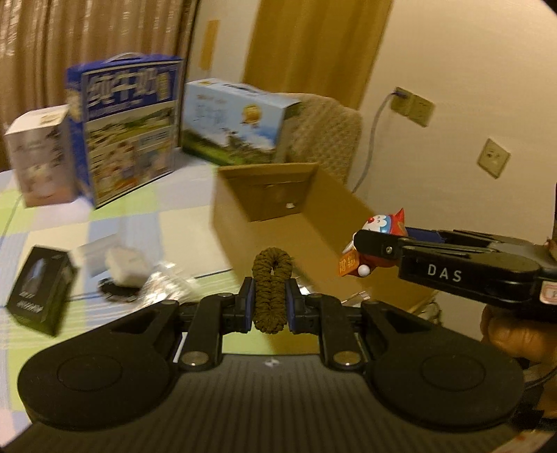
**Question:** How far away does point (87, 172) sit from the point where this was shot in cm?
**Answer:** 38.1 centimeters

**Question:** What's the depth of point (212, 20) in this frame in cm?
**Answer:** 78.9 centimeters

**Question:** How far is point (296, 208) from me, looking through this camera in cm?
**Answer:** 55.6 centimeters

